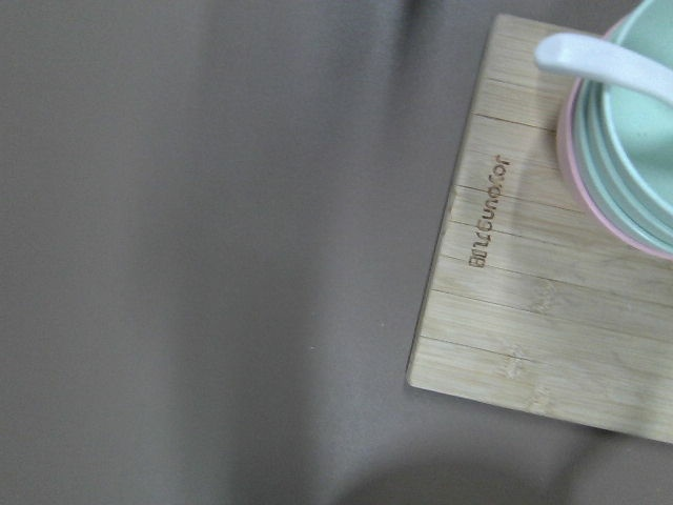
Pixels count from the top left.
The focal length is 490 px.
* **the spot at pixel (414, 470) observed depth (cm):** 33.2
* **depth at the spot at pixel (528, 88) (cm):** 30.0
* **depth of the spot at pixel (167, 355) (cm):** 33.2
